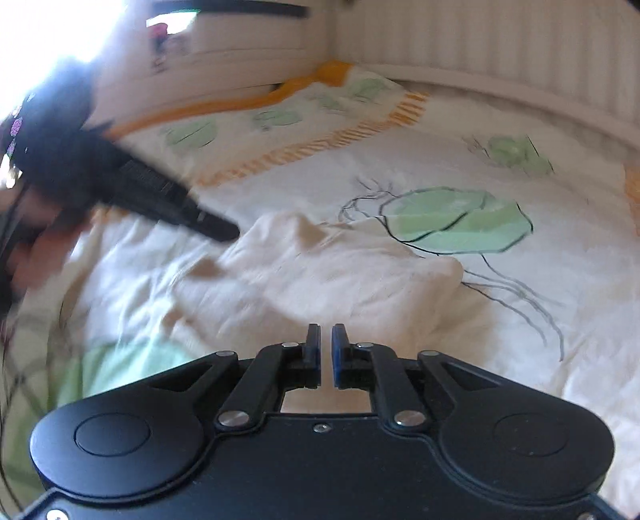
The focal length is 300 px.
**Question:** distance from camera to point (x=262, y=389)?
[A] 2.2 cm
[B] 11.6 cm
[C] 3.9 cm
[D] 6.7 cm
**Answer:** [D]

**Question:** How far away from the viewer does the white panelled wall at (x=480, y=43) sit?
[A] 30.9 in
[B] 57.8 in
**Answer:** [A]

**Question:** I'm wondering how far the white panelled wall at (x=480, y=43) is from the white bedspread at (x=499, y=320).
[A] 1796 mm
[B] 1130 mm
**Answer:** [B]

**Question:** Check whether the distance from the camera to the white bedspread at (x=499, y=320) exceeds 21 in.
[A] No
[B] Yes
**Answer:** [A]

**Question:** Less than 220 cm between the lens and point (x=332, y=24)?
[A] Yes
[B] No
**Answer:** [A]

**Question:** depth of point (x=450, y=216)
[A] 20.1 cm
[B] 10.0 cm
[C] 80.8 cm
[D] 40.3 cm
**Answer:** [D]

